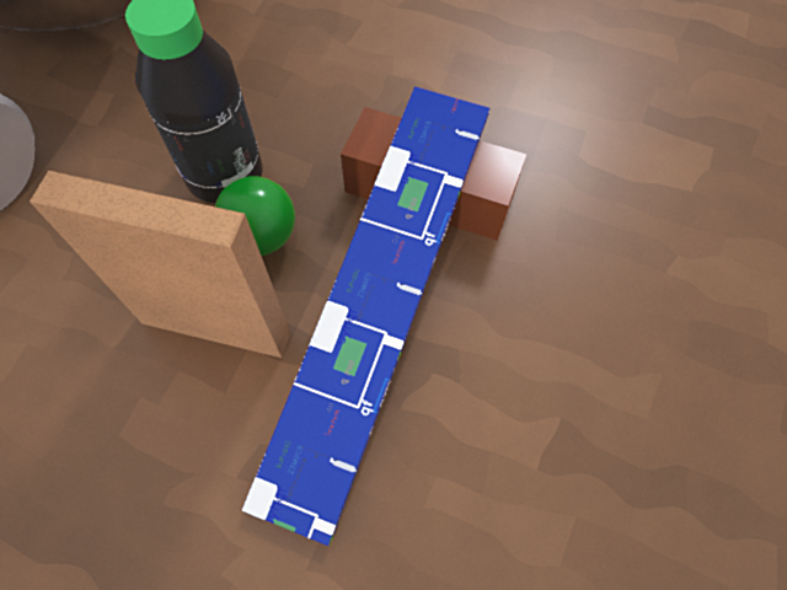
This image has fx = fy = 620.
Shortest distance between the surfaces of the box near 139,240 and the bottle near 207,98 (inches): 2.6
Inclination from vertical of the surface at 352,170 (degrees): 0
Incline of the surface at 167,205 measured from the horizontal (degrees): 0
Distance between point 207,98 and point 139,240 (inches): 3.8
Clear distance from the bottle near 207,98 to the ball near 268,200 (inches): 0.4
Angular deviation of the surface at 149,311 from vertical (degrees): 0
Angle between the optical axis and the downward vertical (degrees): 26
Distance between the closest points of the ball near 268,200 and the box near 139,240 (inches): 1.2
